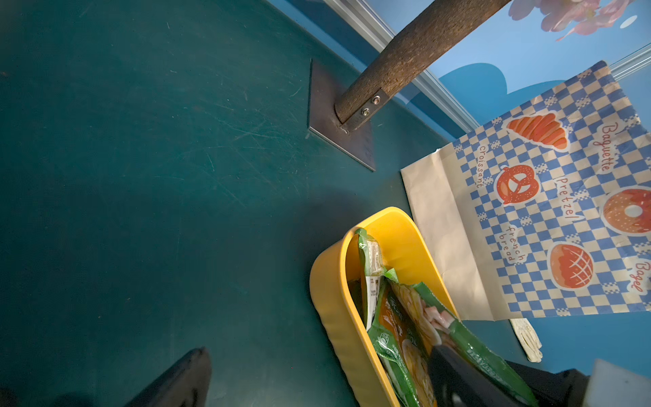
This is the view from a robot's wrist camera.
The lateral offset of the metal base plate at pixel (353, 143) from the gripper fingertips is two inches right.
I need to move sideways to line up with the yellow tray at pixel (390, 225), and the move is three inches right.
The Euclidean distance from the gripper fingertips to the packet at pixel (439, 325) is six inches.
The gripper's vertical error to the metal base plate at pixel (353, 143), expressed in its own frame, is one inch up.
